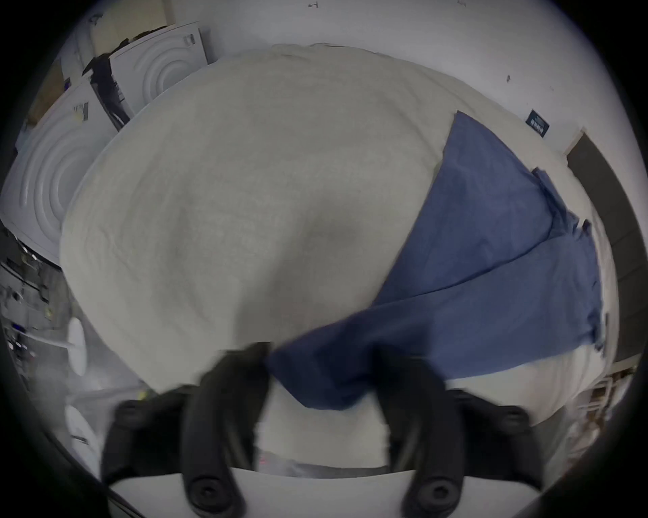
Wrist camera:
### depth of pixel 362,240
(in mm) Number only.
140

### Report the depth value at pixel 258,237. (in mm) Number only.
139

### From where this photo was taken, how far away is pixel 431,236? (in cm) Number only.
14

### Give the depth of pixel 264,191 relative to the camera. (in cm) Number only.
15

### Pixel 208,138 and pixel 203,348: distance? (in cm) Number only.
24

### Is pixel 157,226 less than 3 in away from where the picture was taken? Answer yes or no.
No

